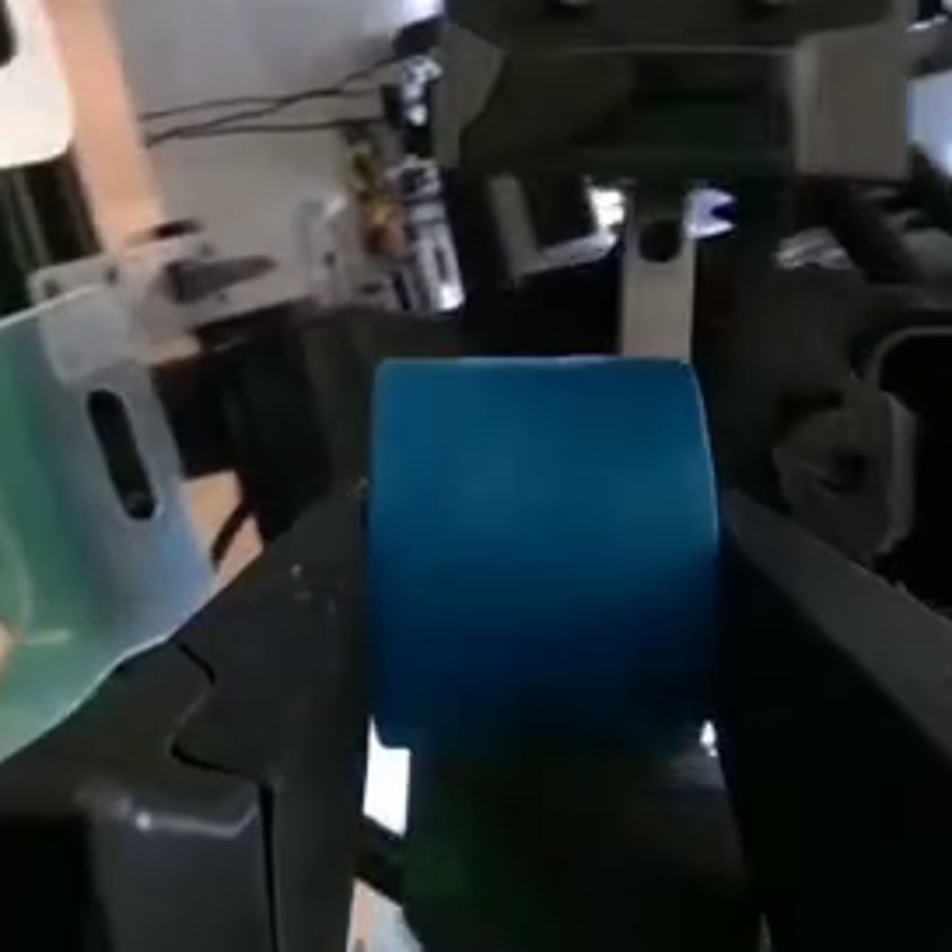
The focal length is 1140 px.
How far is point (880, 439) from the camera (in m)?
0.178
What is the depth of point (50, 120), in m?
0.420
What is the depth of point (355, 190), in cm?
361.3
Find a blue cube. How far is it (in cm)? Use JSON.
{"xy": [533, 551], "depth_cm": 9.5}
